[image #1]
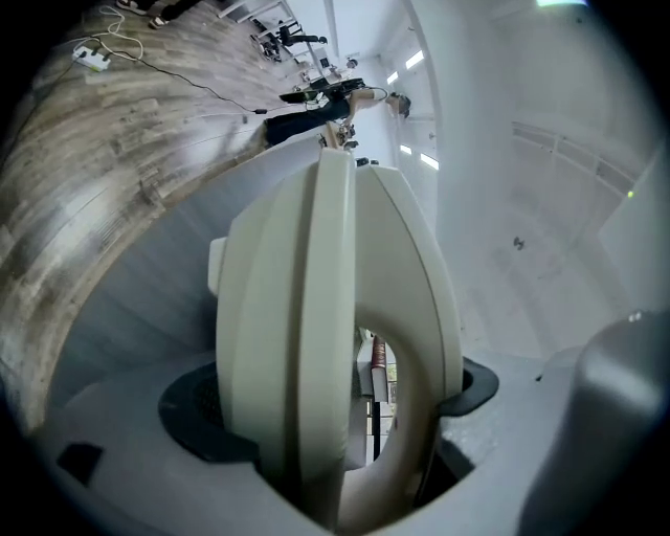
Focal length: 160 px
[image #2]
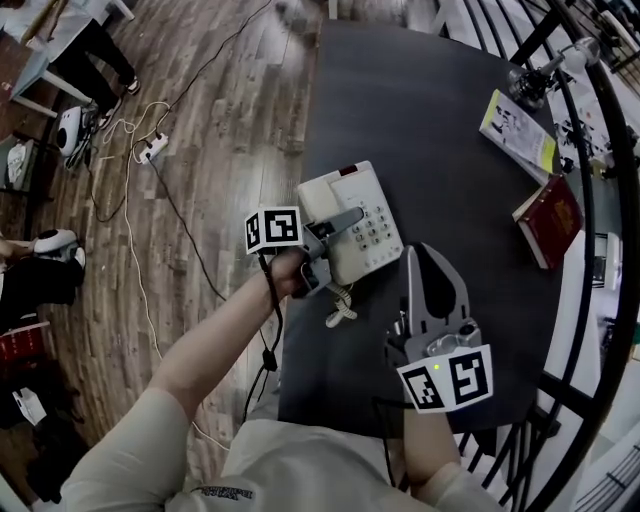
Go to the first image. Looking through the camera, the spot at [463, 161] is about 5.7 feet away.
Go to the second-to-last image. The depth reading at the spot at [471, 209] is 7.5 feet.
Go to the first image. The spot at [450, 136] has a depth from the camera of 5.0 feet.
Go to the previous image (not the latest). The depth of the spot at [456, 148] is 5.3 feet.
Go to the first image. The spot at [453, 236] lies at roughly 9.4 feet from the camera.
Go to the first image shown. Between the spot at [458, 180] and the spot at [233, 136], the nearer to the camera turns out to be the spot at [233, 136].
